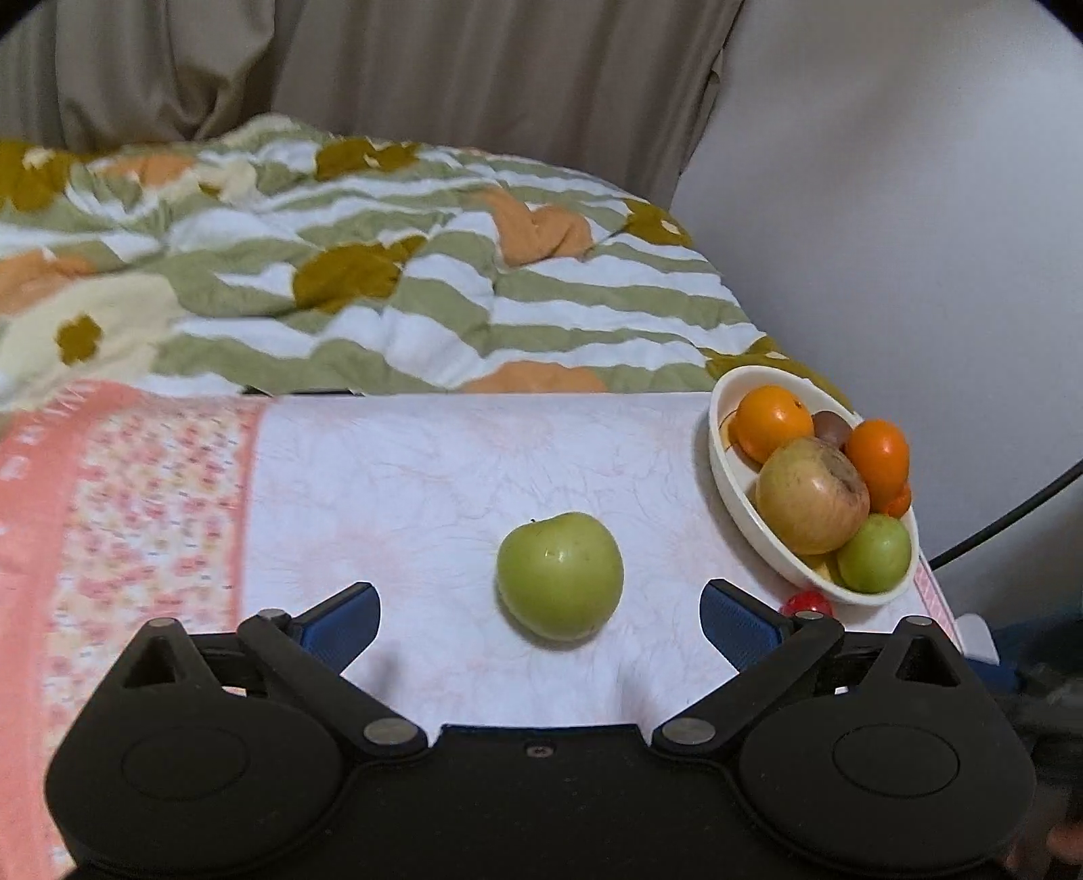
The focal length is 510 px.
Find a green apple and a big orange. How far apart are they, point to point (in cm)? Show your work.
Green apple: pixel (562, 566), depth ≈ 19.9 cm
Big orange: pixel (772, 417), depth ≈ 30.7 cm
Difference in the image plane ≈ 16.2 cm
Depth difference = 30.7 - 19.9 = 10.8 cm
Straight-line distance = √(difference in the image plane² + depth difference²) = √(16.2² + 10.8²) = 19.5 cm
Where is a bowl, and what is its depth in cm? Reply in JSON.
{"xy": [723, 405], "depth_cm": 33.3}
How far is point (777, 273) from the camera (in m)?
0.951
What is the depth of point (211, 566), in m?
0.194
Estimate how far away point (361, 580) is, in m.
0.216
